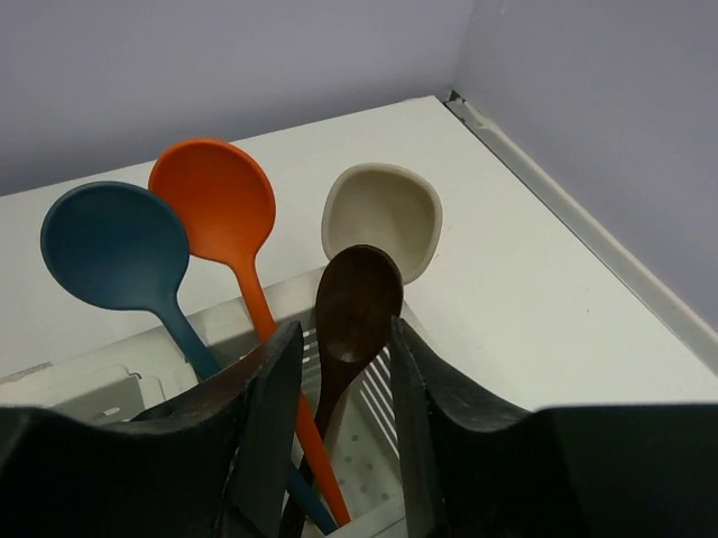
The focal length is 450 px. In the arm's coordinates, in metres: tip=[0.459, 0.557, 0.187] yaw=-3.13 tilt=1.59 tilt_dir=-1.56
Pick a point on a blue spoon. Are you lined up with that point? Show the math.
Blue spoon: at (113, 246)
Where the gripper would land if lowered straight down: (336, 378)
Offset right in the picture: about -0.078 m
Offset up in the picture: about 0.019 m
Picture right, in the arm's axes = (cos(yaw), sin(yaw)) = (cos(-3.13), sin(-3.13)) = (-1.000, -0.012)
Picture up, in the arm's axes = (-sin(yaw), cos(yaw)) = (0.012, -1.000)
Move = offset right * picture right + offset up * picture up = -0.078 * (-1.000, -0.012) + 0.019 * (0.012, -1.000) = (0.078, -0.018) m
Goal = tip + move = (0.459, 0.557) + (0.078, -0.018) = (0.537, 0.539) m
Length of the move = sqrt(0.078^2 + (-0.018)^2) = 0.080 m
Lined up (within 0.02 m)? 0.080 >= 0.02, so no
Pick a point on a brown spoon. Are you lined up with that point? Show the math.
Brown spoon: at (357, 302)
Where the gripper would land if lowered straight down: (336, 378)
Offset right in the picture: about 0.005 m
Offset up in the picture: about 0.021 m
Picture right, in the arm's axes = (cos(yaw), sin(yaw)) = (cos(-3.13), sin(-3.13)) = (-1.000, -0.012)
Picture up, in the arm's axes = (-sin(yaw), cos(yaw)) = (0.012, -1.000)
Move = offset right * picture right + offset up * picture up = 0.005 * (-1.000, -0.012) + 0.021 * (0.012, -1.000) = (-0.005, -0.021) m
Goal = tip + move = (0.459, 0.557) + (-0.005, -0.021) = (0.454, 0.536) m
Length of the move = sqrt((-0.005)^2 + (-0.021)^2) = 0.022 m
Lined up (within 0.02 m)? 0.022 >= 0.02, so no
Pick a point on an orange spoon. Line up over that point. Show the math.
Orange spoon: at (214, 203)
Where the gripper would land if lowered straight down: (336, 378)
Offset right in the picture: about -0.049 m
Offset up in the picture: about 0.039 m
Picture right, in the arm's axes = (cos(yaw), sin(yaw)) = (cos(-3.13), sin(-3.13)) = (-1.000, -0.012)
Picture up, in the arm's axes = (-sin(yaw), cos(yaw)) = (0.012, -1.000)
Move = offset right * picture right + offset up * picture up = -0.049 * (-1.000, -0.012) + 0.039 * (0.012, -1.000) = (0.049, -0.038) m
Goal = tip + move = (0.459, 0.557) + (0.049, -0.038) = (0.508, 0.519) m
Length of the move = sqrt(0.049^2 + (-0.038)^2) = 0.062 m
Lined up to begin with (within 0.02 m)? 0.062 >= 0.02, so no
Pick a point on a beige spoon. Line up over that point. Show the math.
Beige spoon: at (381, 213)
Where the gripper would land if lowered straight down: (336, 378)
Offset right in the picture: about 0.013 m
Offset up in the picture: about 0.048 m
Picture right, in the arm's axes = (cos(yaw), sin(yaw)) = (cos(-3.13), sin(-3.13)) = (-1.000, -0.012)
Picture up, in the arm's axes = (-sin(yaw), cos(yaw)) = (0.012, -1.000)
Move = offset right * picture right + offset up * picture up = 0.013 * (-1.000, -0.012) + 0.048 * (0.012, -1.000) = (-0.012, -0.048) m
Goal = tip + move = (0.459, 0.557) + (-0.012, -0.048) = (0.447, 0.509) m
Length of the move = sqrt((-0.012)^2 + (-0.048)^2) = 0.049 m
Lined up to begin with (within 0.02 m)? 0.049 >= 0.02, so no
